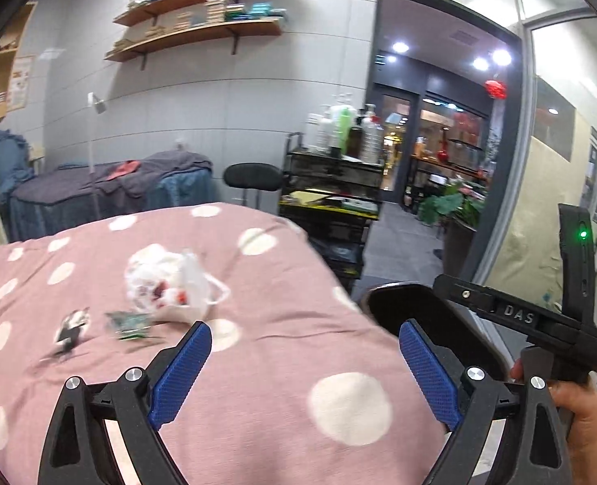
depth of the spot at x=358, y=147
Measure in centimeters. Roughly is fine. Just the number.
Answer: 85
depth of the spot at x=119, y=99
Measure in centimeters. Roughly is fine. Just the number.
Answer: 122
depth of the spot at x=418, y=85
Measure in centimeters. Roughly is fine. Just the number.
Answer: 337
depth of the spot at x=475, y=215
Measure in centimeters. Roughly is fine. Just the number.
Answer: 181
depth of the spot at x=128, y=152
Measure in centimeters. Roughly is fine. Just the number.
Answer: 138
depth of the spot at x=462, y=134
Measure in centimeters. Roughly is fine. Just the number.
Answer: 359
